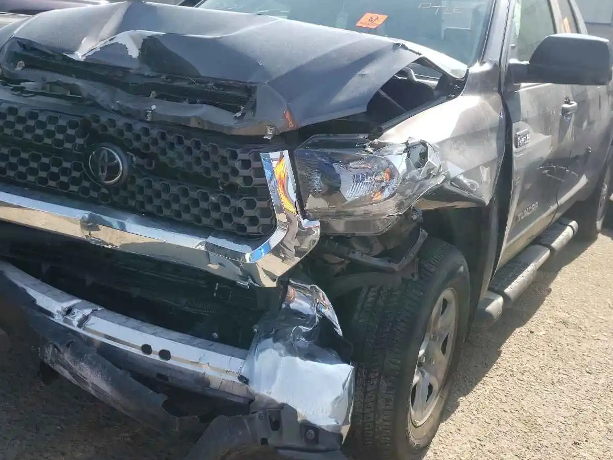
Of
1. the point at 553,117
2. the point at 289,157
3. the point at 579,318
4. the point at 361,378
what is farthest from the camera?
the point at 579,318

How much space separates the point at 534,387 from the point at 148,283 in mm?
2142

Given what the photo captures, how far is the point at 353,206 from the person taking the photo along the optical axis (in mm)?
2065

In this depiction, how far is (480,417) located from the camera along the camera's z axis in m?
3.21

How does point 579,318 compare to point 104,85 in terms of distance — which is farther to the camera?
point 579,318

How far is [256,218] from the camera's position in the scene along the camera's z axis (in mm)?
2036

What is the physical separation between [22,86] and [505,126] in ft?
6.39

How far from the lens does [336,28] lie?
3.22 m

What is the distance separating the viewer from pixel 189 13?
8.15 feet

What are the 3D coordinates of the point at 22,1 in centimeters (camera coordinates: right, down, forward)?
(-273, -219, 661)

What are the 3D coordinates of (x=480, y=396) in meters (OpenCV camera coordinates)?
(0.83, 0.80, 3.39)

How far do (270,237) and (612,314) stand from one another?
3.41m

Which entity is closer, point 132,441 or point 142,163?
point 142,163

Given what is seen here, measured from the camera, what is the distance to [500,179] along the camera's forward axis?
3.05m

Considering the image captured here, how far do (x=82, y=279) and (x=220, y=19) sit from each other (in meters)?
1.05

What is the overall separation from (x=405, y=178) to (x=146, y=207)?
0.81 metres

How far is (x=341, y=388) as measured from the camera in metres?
2.03

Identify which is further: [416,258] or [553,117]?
[553,117]

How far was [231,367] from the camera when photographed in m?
2.02

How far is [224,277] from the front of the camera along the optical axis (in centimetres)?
209

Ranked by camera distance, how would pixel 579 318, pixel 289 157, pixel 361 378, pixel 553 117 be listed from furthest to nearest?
1. pixel 579 318
2. pixel 553 117
3. pixel 361 378
4. pixel 289 157

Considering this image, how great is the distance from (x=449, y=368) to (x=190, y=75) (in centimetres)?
166

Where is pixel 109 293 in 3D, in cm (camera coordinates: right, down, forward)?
(-69, 22, 245)
